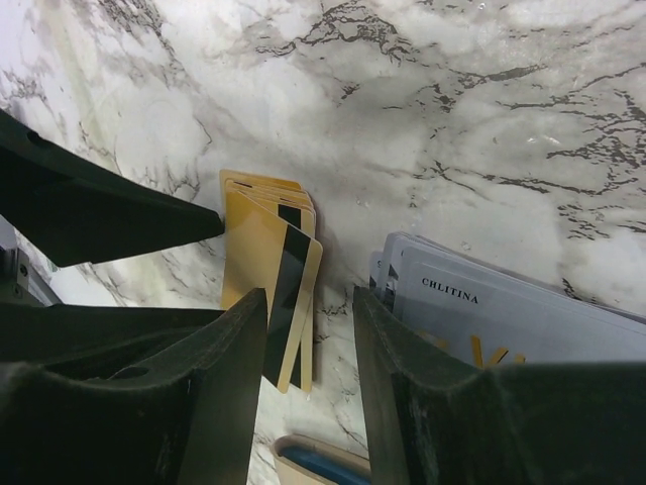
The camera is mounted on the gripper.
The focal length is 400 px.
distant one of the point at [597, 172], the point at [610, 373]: the point at [597, 172]
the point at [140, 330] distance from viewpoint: 13.0 cm
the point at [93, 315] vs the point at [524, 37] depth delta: 2.4 cm
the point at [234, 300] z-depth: 20.1 cm
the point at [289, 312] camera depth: 17.5 cm
